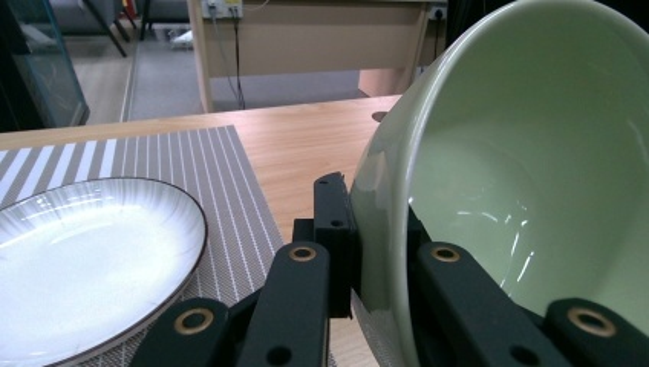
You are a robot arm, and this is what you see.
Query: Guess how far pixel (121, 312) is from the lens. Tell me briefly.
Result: Pixel (121, 312) is at a depth of 9.1 inches.
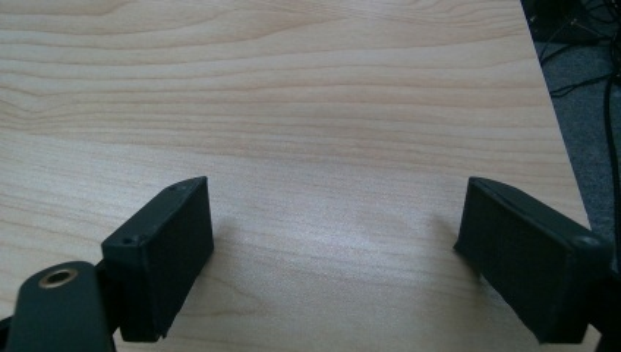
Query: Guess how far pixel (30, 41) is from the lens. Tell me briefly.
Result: Pixel (30, 41) is at a depth of 5.8 inches.
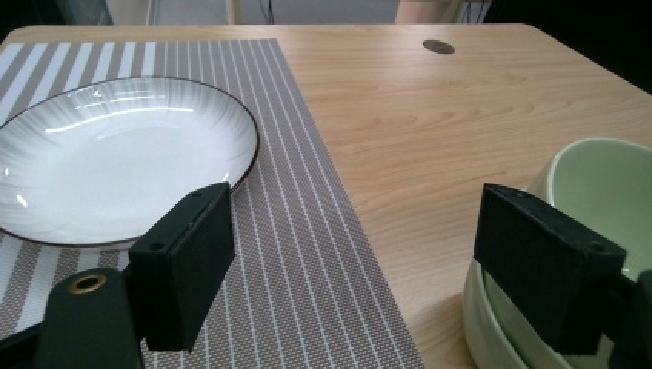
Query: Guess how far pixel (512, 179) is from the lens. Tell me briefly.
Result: Pixel (512, 179) is at a depth of 12.1 inches.
